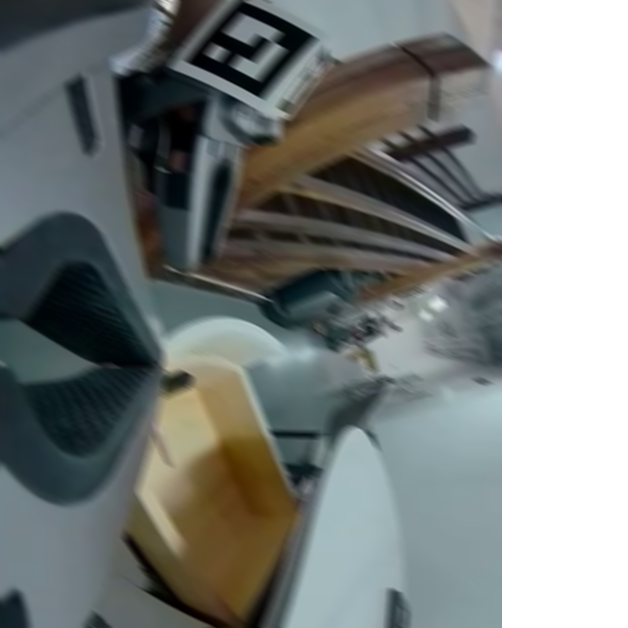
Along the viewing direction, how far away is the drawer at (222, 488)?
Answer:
Approx. 34.9 centimetres.
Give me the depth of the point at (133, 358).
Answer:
Approx. 9.8 centimetres.
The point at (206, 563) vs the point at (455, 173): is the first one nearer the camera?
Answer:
Yes.
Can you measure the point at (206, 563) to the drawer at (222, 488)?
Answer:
Approx. 13.0 centimetres.
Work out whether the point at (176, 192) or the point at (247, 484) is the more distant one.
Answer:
The point at (247, 484).
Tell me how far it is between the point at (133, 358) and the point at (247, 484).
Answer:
Approx. 38.8 centimetres.
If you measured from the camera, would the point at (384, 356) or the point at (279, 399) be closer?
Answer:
The point at (279, 399).
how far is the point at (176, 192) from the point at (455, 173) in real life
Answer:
Approx. 435.7 centimetres.
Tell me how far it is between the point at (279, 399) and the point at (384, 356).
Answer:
Approx. 323.3 centimetres.
